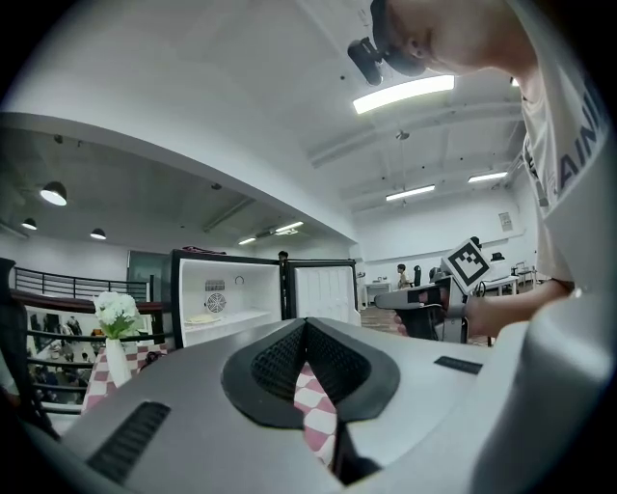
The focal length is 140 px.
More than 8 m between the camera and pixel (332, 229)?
No.
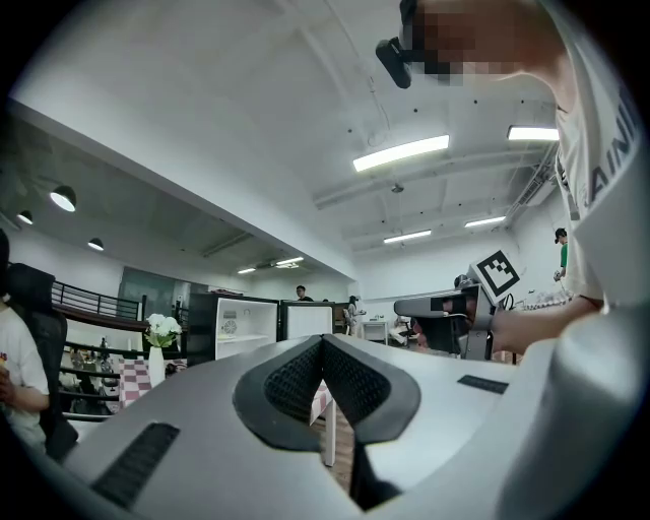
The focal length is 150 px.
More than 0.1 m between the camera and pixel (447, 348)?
Yes.
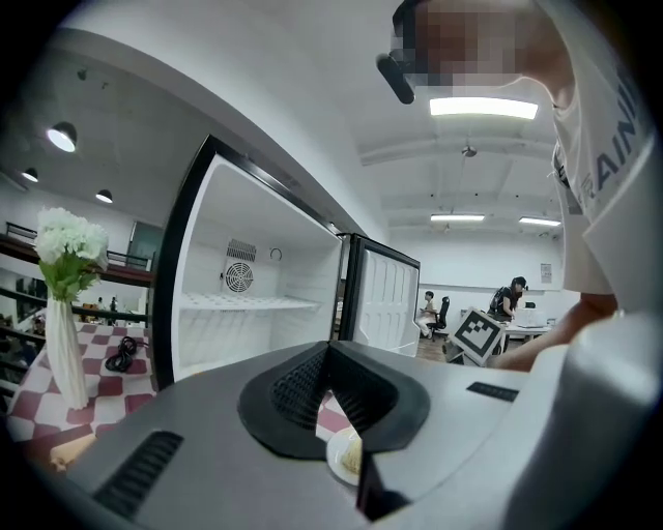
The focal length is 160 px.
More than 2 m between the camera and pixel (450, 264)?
Yes.
